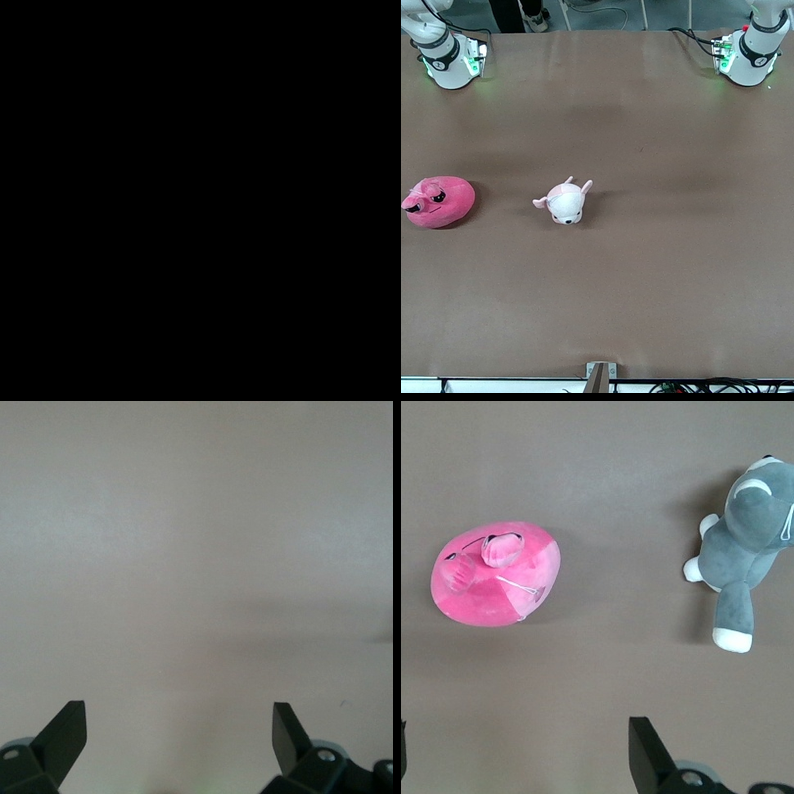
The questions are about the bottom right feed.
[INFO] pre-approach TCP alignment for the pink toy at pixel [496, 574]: Left 4 cm / up 4 cm.
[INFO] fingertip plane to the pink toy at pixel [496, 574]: 31 cm.
